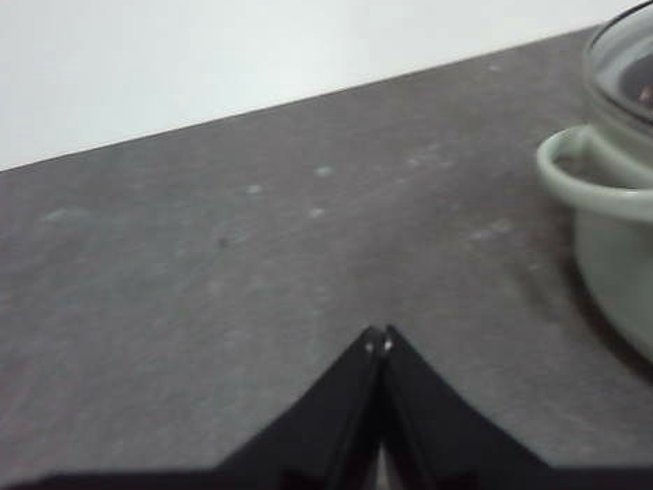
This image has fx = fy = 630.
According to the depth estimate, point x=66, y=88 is 70.5 cm from the camera.
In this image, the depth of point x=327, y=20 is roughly 70.4 cm.
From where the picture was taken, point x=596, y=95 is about 26.8 cm away.
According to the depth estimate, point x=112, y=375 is 40.1 cm from the camera.
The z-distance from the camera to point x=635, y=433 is 28.5 cm.
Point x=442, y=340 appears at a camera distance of 36.3 cm.
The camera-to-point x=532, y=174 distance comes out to 49.4 cm.
